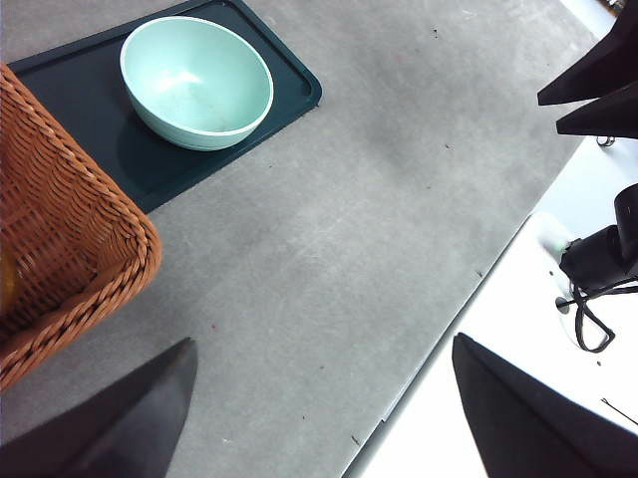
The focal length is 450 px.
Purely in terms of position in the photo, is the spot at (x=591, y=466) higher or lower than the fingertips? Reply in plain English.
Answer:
The spot at (x=591, y=466) is lower in the photo.
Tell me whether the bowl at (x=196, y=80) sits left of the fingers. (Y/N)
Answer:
Y
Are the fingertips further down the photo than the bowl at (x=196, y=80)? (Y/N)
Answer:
Y.
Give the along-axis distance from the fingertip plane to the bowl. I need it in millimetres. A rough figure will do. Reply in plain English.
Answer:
Looks like 344 mm.
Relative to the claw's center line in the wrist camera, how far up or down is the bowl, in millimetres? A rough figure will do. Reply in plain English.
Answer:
Moving 62 mm up aligns it.
